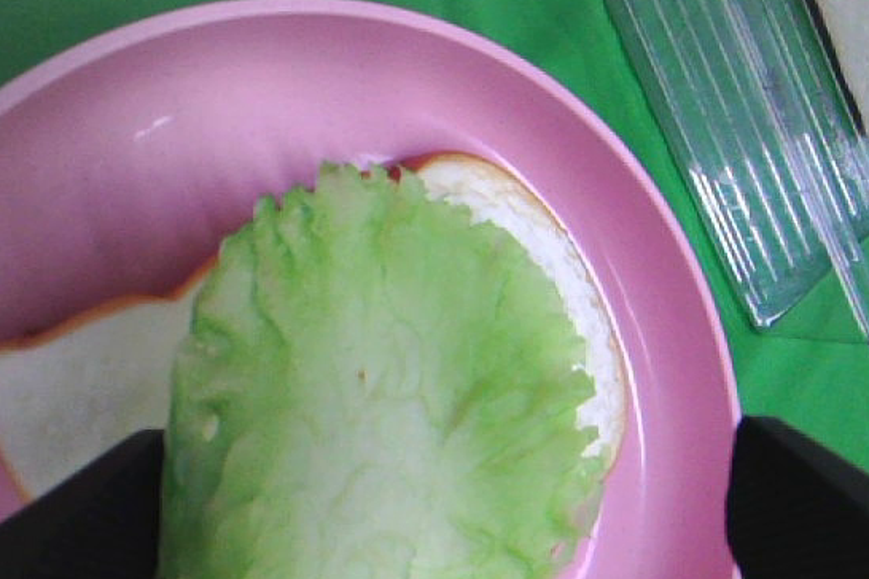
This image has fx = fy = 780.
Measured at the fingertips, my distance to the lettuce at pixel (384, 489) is 4.2 centimetres.
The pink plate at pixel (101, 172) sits 9.4 centimetres from the gripper's fingertips.
